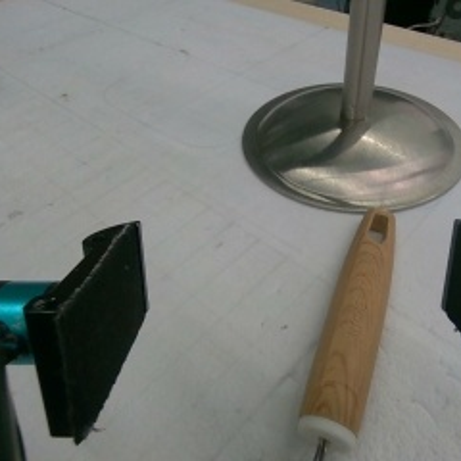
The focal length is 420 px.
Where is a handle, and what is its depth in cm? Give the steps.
Pixel: (354, 325)
Endpoints: (326, 319), (380, 333)
Size in the image = √((380 − 326)² + (333 − 319)²) = 56 px
True size ≈ 2.2 cm
Distance = focal length × true size / size in the image = 420 × 2.2 / 56 = 16.5 cm
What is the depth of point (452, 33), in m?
1.500
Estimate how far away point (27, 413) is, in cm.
16.3
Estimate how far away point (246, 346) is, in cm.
17.8
